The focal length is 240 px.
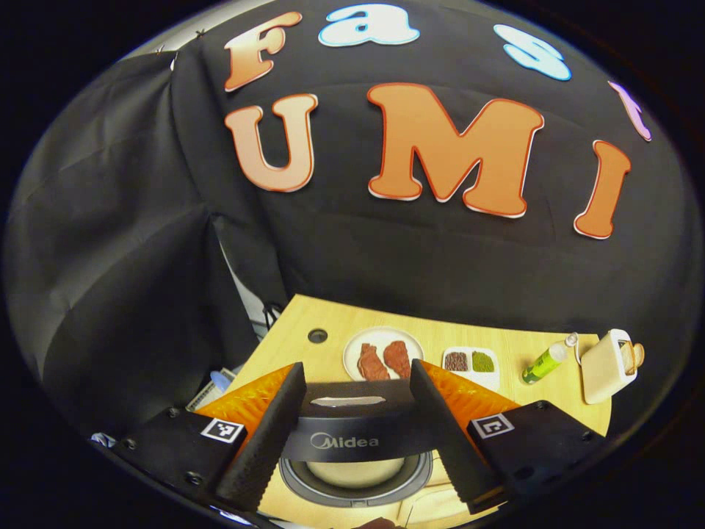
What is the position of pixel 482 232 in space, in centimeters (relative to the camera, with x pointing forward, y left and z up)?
(47.9, -29.9, 8.4)

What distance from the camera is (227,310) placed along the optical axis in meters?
1.049

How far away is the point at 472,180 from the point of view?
1.346 feet

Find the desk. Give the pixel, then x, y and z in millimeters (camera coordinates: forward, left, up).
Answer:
(512, 345), at (542, -477, -273)

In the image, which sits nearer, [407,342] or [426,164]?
[426,164]

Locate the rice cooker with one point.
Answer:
[356, 459]

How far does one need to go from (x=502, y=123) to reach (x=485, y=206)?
214 mm

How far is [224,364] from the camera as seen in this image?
1.052 m

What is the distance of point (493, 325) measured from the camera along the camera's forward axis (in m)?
0.618

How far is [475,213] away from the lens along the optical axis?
1.493 feet

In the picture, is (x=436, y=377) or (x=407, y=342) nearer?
(x=436, y=377)

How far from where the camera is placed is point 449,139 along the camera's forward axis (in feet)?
1.224

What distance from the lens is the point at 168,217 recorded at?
617 millimetres

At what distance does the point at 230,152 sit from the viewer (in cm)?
64.5

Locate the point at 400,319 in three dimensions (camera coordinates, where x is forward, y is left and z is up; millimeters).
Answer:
(692, -148, -191)

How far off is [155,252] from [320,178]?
2.002 feet

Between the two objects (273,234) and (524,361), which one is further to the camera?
(273,234)

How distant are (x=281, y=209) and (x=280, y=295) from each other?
0.608 m

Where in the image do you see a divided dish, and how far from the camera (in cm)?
(471, 364), 50.2 cm

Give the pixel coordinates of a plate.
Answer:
(383, 354)

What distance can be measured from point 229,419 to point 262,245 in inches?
36.26
